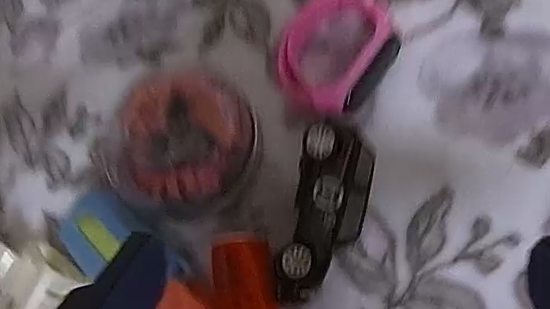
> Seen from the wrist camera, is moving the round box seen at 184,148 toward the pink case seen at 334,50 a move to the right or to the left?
right
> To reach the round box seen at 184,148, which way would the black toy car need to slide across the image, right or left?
left
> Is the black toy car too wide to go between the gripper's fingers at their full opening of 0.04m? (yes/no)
no
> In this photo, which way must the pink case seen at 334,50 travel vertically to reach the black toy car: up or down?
down
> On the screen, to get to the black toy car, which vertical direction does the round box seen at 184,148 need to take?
down
